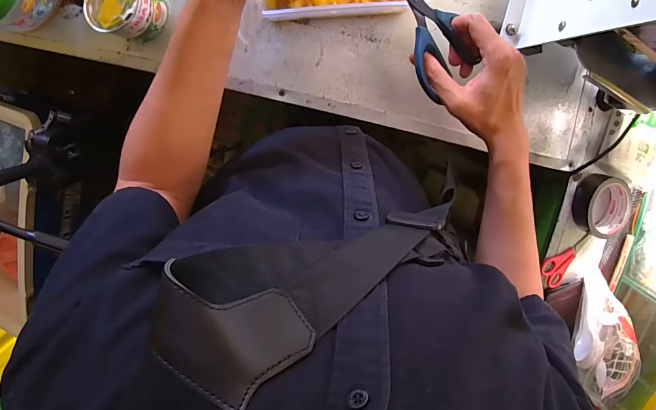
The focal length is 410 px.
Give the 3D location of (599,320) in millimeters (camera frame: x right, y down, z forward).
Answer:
(431, 207, 526)

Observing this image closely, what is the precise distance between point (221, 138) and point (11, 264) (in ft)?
2.718

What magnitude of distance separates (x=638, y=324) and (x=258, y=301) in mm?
805

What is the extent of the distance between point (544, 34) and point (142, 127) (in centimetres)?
43.2

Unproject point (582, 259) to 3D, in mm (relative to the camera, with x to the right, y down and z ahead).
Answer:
(430, 111, 586)

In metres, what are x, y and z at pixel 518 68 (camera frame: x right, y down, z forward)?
(0.194, -0.129, 0.356)

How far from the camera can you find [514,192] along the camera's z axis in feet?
1.276

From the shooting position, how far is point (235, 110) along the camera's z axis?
4.317ft

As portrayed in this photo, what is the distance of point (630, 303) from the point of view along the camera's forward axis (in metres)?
0.579

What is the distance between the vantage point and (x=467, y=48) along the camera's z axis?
1.284 feet

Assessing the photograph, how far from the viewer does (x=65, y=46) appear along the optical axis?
1.456ft

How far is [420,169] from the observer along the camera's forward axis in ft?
4.178

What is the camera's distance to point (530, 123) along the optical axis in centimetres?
51.1

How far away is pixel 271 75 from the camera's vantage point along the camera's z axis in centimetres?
48.3

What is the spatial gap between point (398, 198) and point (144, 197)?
0.766 ft

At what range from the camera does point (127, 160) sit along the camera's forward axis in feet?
1.167

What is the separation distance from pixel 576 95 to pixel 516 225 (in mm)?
270
